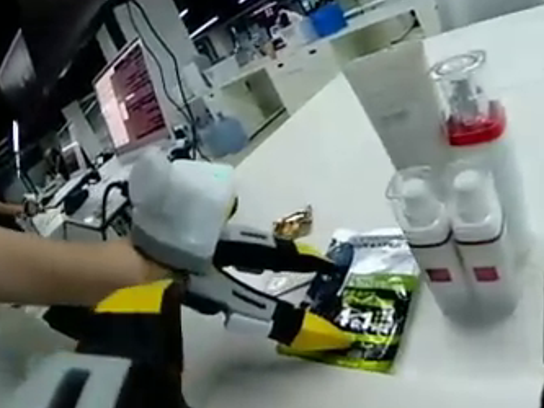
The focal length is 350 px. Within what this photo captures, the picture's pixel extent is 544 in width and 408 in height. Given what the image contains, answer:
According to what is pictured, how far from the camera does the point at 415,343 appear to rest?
22.7 centimetres

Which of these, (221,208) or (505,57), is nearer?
(221,208)

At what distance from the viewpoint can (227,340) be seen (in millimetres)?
347

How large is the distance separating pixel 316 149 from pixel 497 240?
50.5cm

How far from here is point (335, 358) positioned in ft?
0.843

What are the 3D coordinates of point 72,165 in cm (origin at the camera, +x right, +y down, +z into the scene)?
(-102.5, -12.8, 152.9)

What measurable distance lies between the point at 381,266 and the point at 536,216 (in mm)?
150

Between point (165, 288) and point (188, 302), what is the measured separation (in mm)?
140

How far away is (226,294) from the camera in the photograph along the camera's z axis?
243 mm

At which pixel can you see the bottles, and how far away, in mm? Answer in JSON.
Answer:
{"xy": [454, 214], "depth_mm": 171}

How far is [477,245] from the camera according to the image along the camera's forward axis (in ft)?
0.550

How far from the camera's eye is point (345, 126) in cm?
66.8

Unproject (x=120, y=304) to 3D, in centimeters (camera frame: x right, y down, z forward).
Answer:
(-5.1, 3.4, 10.2)

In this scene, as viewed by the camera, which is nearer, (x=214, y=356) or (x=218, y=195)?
(x=218, y=195)

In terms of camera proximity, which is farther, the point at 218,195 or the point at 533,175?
the point at 533,175

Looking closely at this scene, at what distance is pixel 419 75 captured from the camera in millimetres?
187

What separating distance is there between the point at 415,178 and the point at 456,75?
6.6 centimetres

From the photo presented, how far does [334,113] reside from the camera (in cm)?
77.2
